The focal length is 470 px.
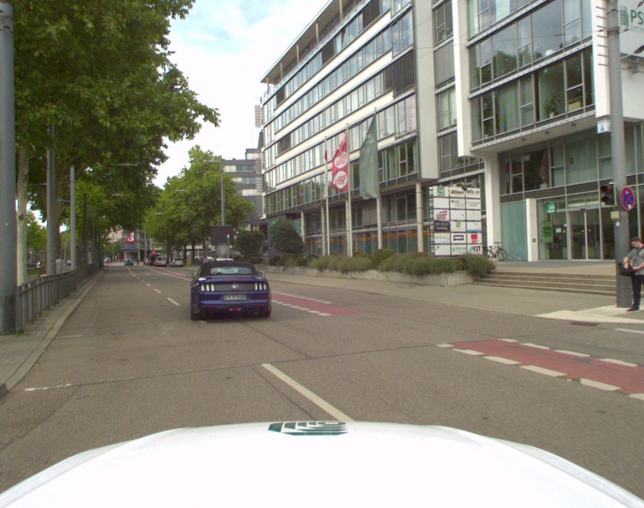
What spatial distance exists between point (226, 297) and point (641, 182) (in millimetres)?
21076

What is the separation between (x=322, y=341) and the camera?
818 centimetres

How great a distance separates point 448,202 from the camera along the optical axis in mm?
20640

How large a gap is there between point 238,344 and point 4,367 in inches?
135

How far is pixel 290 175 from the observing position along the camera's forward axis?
56.7 meters

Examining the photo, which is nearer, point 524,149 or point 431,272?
point 431,272

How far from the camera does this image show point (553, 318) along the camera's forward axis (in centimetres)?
1133

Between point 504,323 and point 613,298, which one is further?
point 613,298

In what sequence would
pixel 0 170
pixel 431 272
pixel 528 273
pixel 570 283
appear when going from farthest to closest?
pixel 431 272 > pixel 528 273 > pixel 570 283 > pixel 0 170

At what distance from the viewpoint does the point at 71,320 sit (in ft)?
38.8

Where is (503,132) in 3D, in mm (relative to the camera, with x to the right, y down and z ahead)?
(10025, -6694, 26742)

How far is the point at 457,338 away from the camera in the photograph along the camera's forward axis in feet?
27.7

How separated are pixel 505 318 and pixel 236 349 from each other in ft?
21.7

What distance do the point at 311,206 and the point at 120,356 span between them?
44.7m

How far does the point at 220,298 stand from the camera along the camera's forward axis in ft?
32.9

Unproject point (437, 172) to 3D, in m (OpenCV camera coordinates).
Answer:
(8.26, -5.83, 34.73)

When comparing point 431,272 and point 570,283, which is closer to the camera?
point 570,283

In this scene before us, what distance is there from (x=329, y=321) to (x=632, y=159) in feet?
64.6

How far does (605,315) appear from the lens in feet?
37.4

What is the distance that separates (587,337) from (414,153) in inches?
1110

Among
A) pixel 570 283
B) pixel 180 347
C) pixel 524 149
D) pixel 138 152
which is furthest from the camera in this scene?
pixel 524 149

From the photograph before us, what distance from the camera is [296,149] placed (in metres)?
55.3

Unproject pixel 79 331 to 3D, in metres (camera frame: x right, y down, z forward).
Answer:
(-5.19, 1.64, 9.91)
